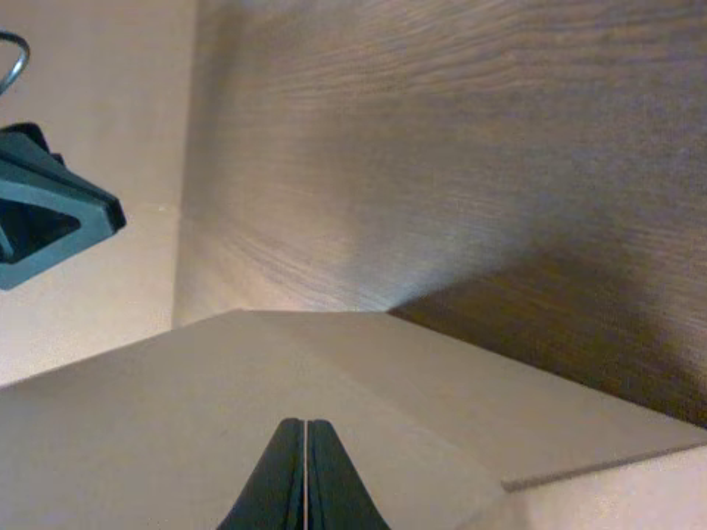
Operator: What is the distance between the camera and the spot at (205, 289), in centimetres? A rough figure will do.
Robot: Around 73 cm
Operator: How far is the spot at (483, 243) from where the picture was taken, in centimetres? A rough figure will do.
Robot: Around 25 cm
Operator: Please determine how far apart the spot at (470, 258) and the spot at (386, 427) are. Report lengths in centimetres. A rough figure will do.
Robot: Around 14 cm
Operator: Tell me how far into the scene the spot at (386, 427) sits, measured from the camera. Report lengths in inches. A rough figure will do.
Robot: Around 5 in
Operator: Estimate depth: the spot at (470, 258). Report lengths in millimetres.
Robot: Around 255 mm
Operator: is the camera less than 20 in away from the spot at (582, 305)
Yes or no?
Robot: Yes
